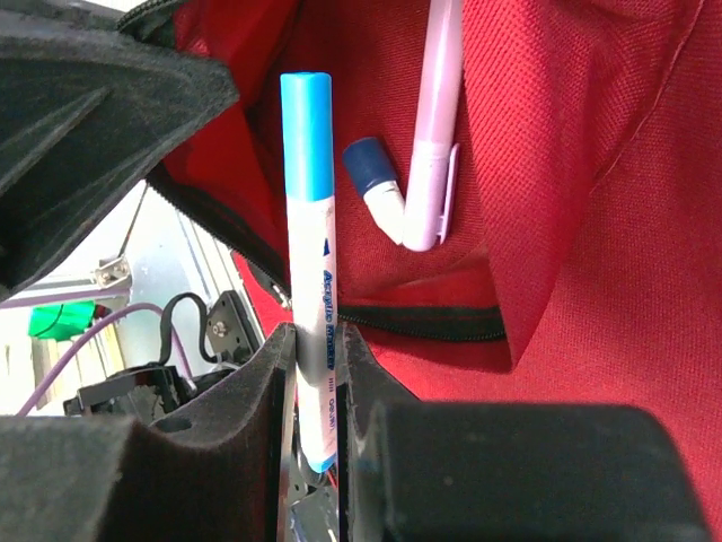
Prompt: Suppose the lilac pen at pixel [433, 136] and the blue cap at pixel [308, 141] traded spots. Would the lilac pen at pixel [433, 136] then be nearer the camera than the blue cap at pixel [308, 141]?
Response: Yes

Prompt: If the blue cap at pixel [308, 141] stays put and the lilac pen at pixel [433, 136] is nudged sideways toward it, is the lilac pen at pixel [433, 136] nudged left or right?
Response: Left

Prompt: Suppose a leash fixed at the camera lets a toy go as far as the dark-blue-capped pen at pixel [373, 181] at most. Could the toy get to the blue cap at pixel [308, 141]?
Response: Yes

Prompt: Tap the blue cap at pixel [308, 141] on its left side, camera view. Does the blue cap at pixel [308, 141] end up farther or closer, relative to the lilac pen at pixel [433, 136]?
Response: Closer

